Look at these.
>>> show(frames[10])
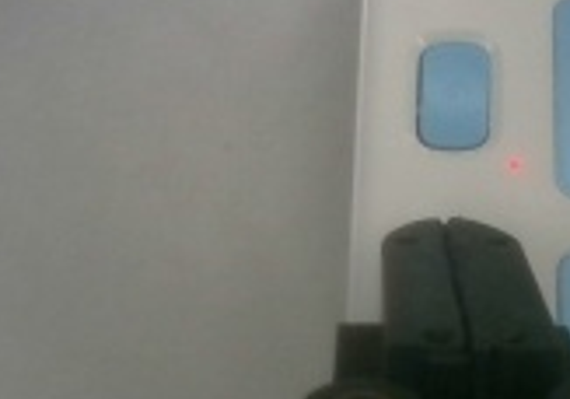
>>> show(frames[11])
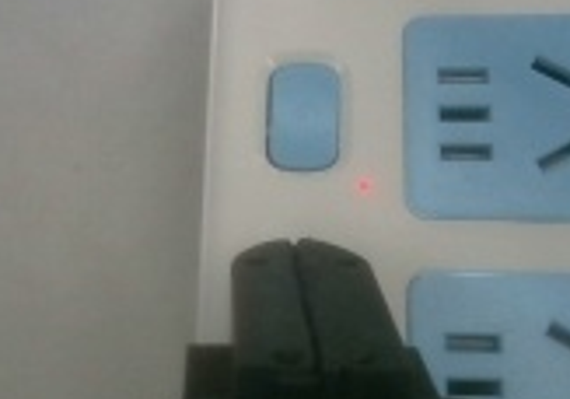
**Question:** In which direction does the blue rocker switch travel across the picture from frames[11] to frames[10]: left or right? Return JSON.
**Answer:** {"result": "right"}

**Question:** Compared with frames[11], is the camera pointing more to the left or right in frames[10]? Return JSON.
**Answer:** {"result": "left"}

